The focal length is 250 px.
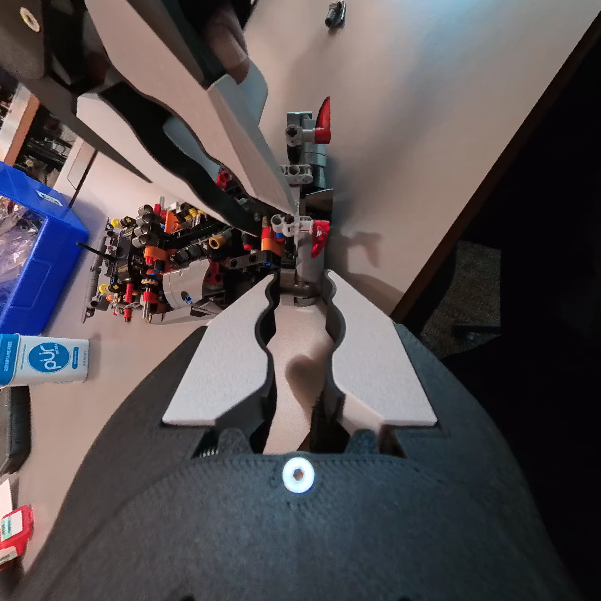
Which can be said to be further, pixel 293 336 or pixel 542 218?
pixel 542 218

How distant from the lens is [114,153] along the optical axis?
0.437ft

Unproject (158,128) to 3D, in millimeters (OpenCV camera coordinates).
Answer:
(-71, -86, 126)

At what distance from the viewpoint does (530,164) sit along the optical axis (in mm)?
207

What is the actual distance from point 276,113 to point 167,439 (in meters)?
0.25

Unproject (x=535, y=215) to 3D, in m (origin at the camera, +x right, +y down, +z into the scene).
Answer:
(0.195, -0.071, 0.209)

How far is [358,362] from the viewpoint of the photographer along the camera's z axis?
0.08 metres

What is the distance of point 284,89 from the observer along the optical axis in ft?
0.71

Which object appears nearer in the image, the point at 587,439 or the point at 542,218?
the point at 587,439

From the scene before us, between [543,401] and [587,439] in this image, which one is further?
[543,401]

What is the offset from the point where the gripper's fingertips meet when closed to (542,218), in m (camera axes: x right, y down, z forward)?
(0.194, -0.050, 0.051)

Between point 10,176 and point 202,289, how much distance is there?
0.51m

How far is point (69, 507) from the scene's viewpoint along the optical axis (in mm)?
48

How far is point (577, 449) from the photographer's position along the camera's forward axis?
150 mm

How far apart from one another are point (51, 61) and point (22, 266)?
1.350 feet

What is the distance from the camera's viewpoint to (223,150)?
110 mm

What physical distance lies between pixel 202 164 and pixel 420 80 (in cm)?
14.0

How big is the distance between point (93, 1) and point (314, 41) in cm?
19.0

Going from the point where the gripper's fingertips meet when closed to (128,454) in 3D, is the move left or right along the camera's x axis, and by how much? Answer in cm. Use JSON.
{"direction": "left", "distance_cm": 3.8}

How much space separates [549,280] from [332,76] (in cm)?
22.3

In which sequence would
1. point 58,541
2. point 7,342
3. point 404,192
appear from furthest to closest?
point 7,342 > point 404,192 > point 58,541

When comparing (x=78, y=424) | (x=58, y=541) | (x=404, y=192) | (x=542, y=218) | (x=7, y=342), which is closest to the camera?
(x=58, y=541)

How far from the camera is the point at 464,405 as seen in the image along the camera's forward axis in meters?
0.07

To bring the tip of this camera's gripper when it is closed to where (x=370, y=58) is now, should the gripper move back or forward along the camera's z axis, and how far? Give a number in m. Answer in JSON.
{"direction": "forward", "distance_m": 0.024}

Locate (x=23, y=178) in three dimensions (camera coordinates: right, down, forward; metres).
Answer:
(-0.485, -0.213, 0.441)

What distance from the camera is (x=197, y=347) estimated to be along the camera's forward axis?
0.276 ft

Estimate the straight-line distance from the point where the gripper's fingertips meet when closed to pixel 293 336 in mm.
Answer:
40
